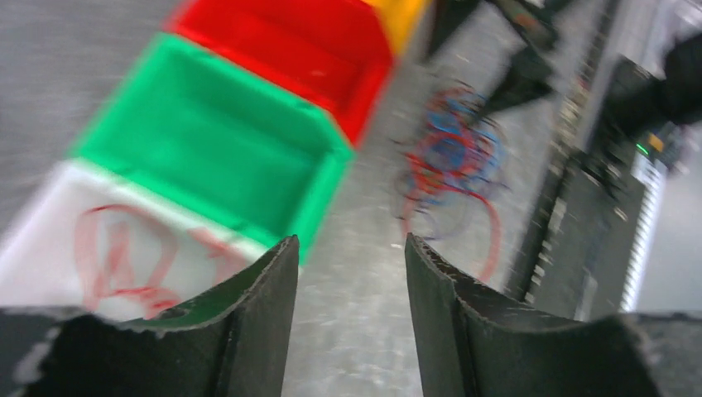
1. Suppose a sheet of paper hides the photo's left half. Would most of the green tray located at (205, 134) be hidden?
yes
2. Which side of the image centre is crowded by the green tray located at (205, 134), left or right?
left
